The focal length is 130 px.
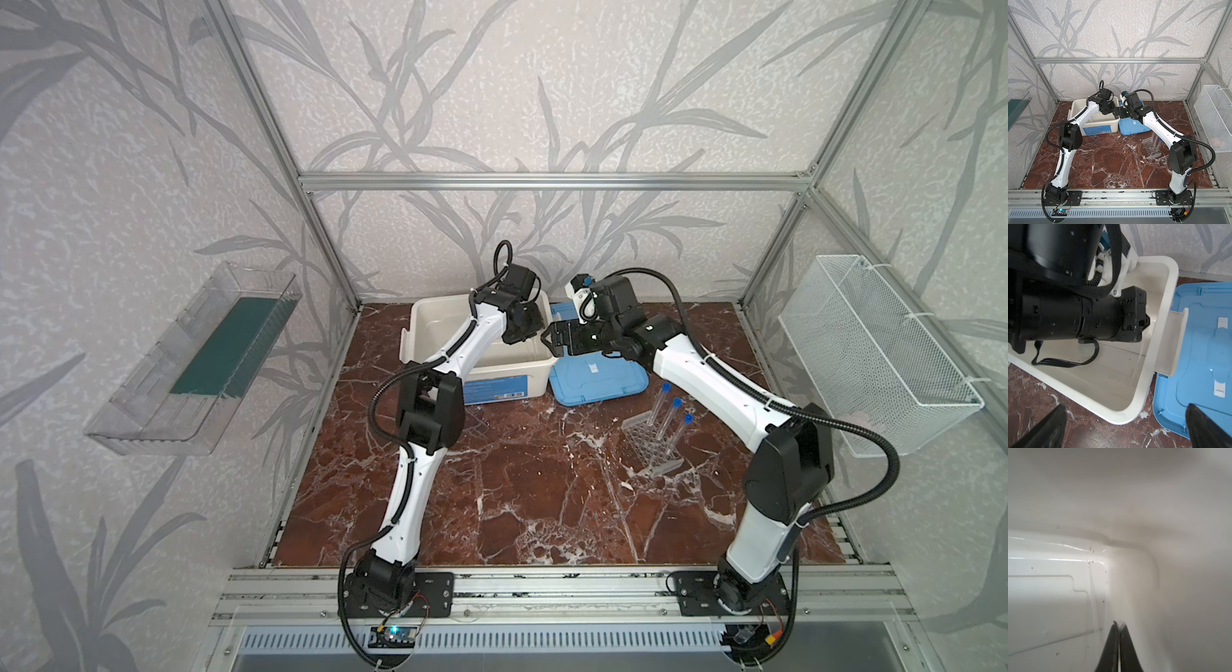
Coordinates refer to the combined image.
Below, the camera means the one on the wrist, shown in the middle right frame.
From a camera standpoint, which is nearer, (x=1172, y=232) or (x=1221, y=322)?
(x=1221, y=322)

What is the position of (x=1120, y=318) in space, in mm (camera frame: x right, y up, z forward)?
(0, 21, 164)

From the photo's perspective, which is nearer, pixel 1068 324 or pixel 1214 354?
pixel 1068 324

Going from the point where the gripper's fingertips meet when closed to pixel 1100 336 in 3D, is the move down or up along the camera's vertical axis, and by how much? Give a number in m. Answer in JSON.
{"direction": "up", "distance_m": 0.051}

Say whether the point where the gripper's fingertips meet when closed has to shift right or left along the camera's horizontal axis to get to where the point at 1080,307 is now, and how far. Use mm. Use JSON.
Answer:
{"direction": "left", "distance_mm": 41}

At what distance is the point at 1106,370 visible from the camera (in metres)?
0.355

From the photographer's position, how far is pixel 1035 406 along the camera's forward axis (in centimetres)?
41.1

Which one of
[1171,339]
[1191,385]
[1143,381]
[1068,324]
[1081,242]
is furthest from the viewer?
[1191,385]

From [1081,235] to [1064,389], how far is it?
0.180 metres

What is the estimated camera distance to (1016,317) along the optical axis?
0.318 feet

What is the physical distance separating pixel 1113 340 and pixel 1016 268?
0.401 ft

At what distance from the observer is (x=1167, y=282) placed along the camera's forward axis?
0.602 ft

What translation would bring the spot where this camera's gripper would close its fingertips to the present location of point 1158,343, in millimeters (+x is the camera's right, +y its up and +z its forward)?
(47, 42, 65)

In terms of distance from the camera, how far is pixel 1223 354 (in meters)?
0.265

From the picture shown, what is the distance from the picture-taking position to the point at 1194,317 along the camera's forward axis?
1.029 feet

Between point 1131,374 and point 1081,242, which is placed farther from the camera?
point 1131,374

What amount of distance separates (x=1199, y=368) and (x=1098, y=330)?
24.8 cm

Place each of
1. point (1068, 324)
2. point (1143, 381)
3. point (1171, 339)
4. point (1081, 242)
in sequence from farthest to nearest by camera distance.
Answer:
point (1171, 339) > point (1143, 381) > point (1068, 324) > point (1081, 242)

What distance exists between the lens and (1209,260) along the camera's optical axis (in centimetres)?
33.6

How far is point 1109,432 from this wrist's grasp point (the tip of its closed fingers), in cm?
27.1

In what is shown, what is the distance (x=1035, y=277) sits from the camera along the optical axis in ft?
0.294

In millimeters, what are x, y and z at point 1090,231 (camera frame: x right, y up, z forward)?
(-20, 65, 85)

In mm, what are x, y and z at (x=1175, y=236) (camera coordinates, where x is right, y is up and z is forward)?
(147, 246, 330)

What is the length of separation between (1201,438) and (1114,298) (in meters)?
0.149

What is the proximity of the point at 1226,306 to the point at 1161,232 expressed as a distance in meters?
0.245

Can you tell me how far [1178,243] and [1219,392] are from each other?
35.8cm

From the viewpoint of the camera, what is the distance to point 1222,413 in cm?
23.4
